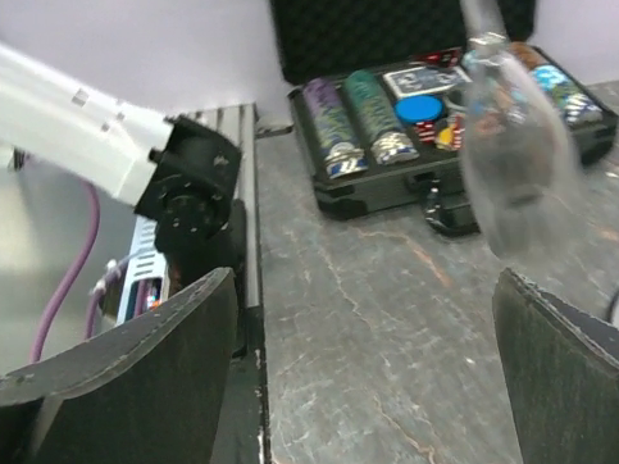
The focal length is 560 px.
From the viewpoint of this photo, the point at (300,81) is 686 mm away.
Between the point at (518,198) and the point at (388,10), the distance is 498 mm.
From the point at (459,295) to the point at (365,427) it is 145 mm.
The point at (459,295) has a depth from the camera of 477 mm.
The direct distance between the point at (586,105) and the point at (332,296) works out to 333 mm.
